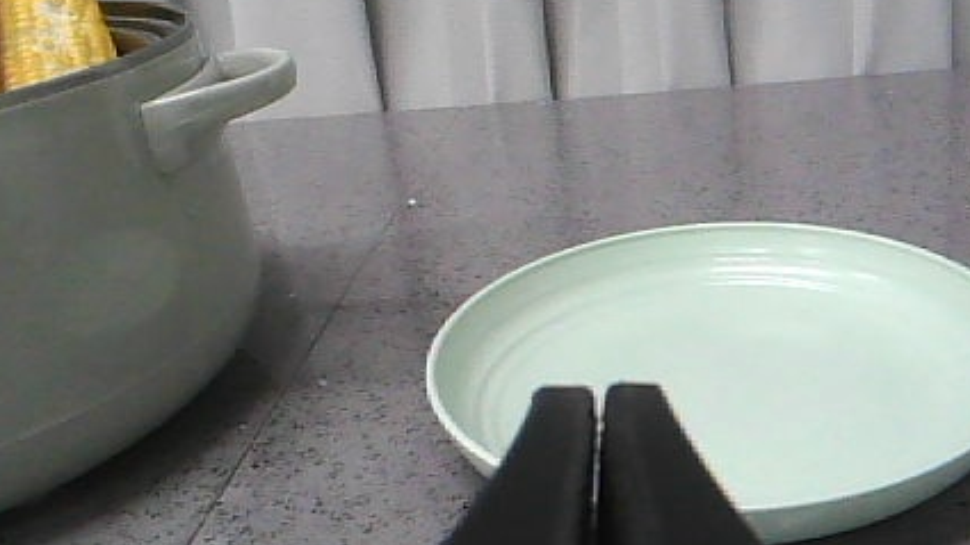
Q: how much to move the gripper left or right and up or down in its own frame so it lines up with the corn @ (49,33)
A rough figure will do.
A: 204mm left / 29mm down
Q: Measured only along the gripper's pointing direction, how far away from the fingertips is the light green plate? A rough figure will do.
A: 240mm
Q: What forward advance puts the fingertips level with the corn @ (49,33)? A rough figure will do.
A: 323mm
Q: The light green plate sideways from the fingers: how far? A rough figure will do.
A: 86mm right
